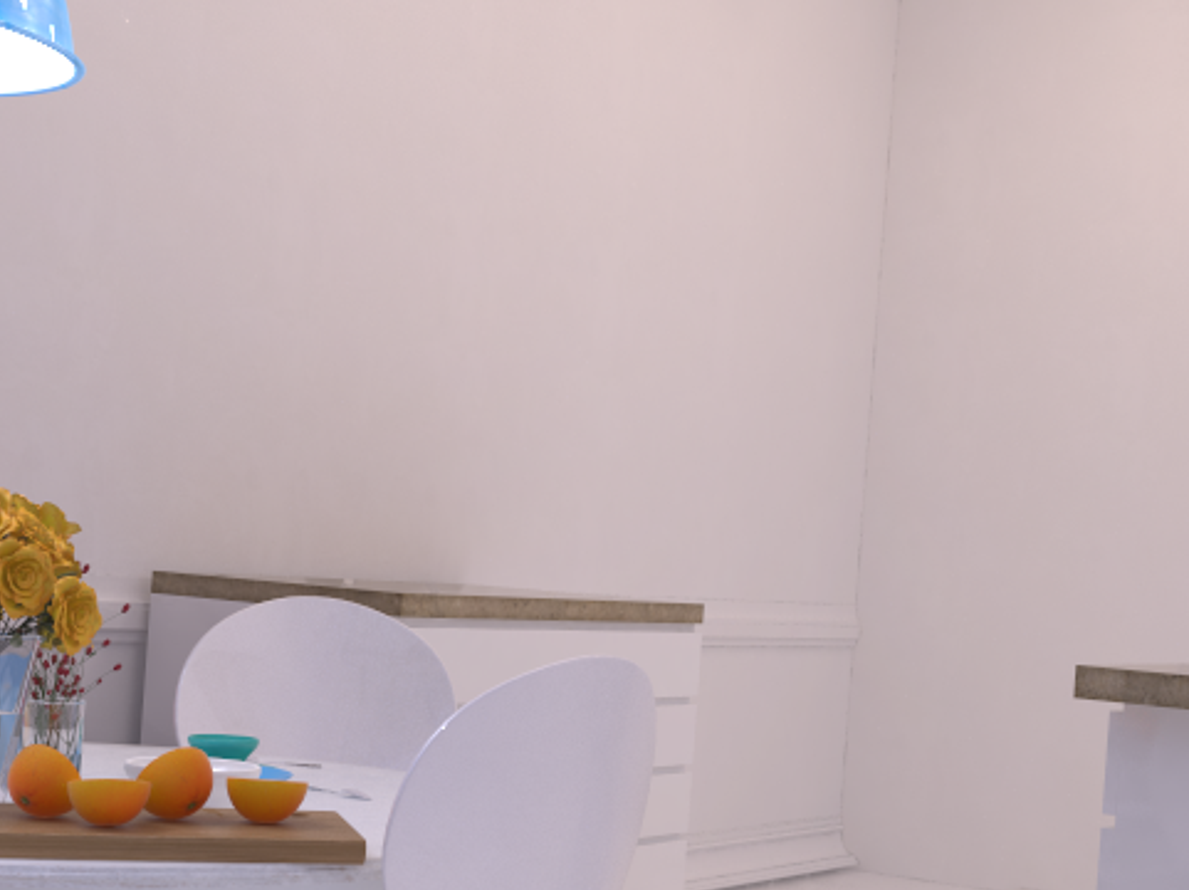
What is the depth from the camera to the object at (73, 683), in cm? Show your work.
Opposite edges: (101, 624), (48, 746)
Actual span across the line of sight ~ 15.3 cm
Apparent span = sqrt((101 - 48)**2 + (746 - 624)**2) = 133 px
Focal length ~ 2190 px
Distance from the camera = focal length * actual span / apparent span = 2190 * 15.3 / 133 = 251.9 cm
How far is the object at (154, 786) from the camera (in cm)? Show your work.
Opposite edges: (8, 786), (304, 786)
Actual span across the line of sight ~ 29.0 cm
Apparent span = 304 - 8 = 296 px
Distance from the camera = focal length * actual span / apparent span = 2190 * 29.0 / 296 = 214.6 cm
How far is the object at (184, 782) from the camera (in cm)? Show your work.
Opposite edges: (125, 765), (256, 773)
Actual span across the line of sight ~ 14.6 cm
Apparent span = sqrt((256 - 125)**2 + (773 - 765)**2) = 131 px
Distance from the camera = focal length * actual span / apparent span = 2190 * 14.6 / 131 = 244.1 cm
